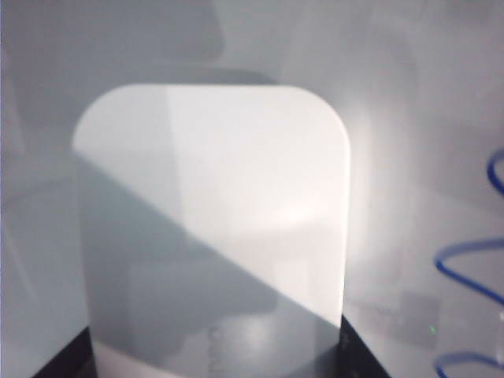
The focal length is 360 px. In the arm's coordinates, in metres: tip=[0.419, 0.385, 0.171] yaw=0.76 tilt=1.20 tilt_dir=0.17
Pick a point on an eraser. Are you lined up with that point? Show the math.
Eraser: pixel (213, 221)
Going straight down, the gripper lands at: (223, 327)
Gap right in the picture ≈ 0.019 m (measured in the arm's xy plane; from this camera angle, the point appears left of the landing spot)
Gap up in the picture ≈ 0.022 m
Picture right, in the arm's axes = (cos(yaw), sin(yaw)) = (cos(0.76), sin(0.76)) = (0.725, 0.689)
Picture up, in the arm's axes = (-sin(yaw), cos(yaw)) = (-0.689, 0.725)
Move = gap right × picture right + gap up × picture up = 0.019 × (0.725, 0.689) + 0.022 × (-0.689, 0.725) = (-0.001, 0.029) m
New position = tip + move = (0.419, 0.385) + (-0.001, 0.029) = (0.418, 0.414) m
Length of the move = √((-0.001)² + 0.029²) = 0.029 m
Lined up (within 0.02 m)? 0.029 ≥ 0.02, so no
